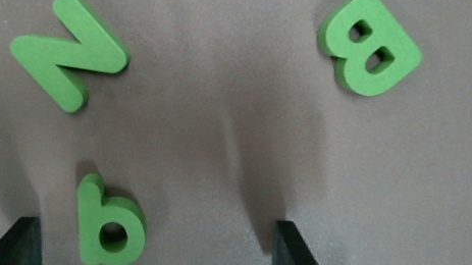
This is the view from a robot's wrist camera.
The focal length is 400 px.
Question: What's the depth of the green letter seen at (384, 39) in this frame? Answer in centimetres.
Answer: 12.9 cm.

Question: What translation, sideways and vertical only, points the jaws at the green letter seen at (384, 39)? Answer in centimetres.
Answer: Right: 7.7 cm / up: 8.2 cm.

